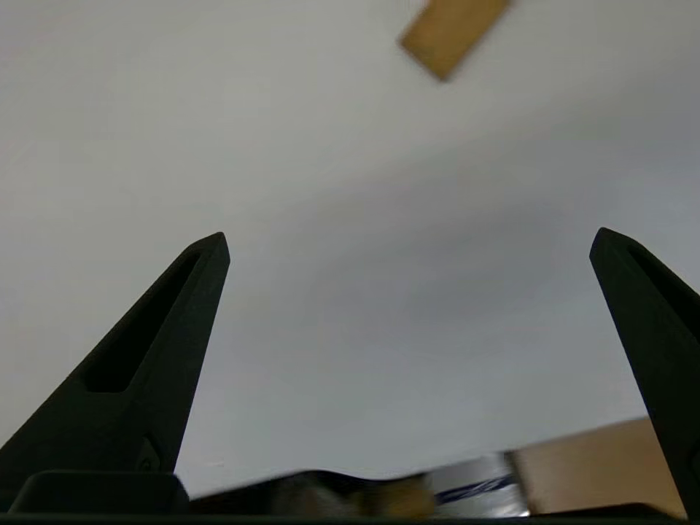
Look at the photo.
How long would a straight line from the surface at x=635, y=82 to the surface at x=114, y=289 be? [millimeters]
Approx. 358 mm
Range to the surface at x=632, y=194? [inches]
Approx. 11.2 in
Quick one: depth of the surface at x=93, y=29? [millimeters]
Approx. 285 mm
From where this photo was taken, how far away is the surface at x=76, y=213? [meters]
Approx. 0.317 m
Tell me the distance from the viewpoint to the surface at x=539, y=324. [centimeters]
Approx. 31.3 cm
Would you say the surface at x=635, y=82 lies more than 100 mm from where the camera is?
Yes
